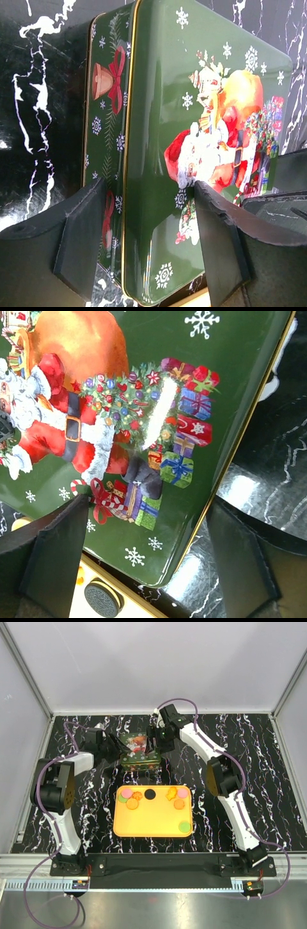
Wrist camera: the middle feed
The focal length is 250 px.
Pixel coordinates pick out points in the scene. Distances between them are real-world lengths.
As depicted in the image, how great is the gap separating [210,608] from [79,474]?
6.81 inches

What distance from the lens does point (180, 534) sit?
0.13m

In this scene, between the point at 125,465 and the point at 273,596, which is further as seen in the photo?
the point at 125,465

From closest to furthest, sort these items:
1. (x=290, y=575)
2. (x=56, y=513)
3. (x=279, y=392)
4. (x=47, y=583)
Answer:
(x=290, y=575)
(x=47, y=583)
(x=56, y=513)
(x=279, y=392)

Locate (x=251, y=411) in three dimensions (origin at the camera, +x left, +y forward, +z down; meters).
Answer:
(-0.040, 0.103, -0.022)

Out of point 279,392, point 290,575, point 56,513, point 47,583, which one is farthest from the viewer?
point 279,392

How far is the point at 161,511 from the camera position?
127 mm

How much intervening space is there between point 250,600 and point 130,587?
0.667ft

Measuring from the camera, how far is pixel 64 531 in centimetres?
10.6

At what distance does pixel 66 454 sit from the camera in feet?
0.47

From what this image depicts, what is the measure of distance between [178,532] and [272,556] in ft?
0.20

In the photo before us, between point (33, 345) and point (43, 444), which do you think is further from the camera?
point (43, 444)

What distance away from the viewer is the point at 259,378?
93mm

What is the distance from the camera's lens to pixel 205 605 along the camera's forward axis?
225 millimetres

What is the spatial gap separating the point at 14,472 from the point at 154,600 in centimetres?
18.5

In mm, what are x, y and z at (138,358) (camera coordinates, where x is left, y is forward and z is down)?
(7, 107, -45)

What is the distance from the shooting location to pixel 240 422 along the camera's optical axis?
101 millimetres

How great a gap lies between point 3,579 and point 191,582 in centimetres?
19.2

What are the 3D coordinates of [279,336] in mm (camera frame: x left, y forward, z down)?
(-44, 88, -45)

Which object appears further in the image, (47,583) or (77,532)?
(77,532)

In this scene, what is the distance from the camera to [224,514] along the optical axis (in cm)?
11.3

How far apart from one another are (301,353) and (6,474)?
0.20 metres

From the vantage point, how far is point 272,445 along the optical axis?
0.15 m
